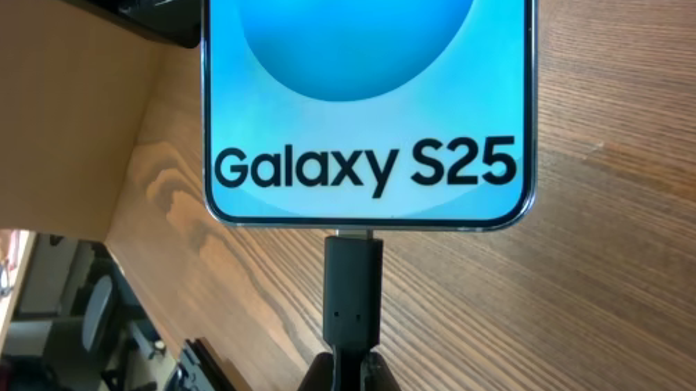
[INFO] distance camera to the spot at pixel <17, 189> (m): 0.72
[INFO] the spot at pixel <72, 162> distance from viewpoint (m): 0.75
[INFO] est. distance the phone at <369, 99> to the charger at <351, 287> (m): 0.04
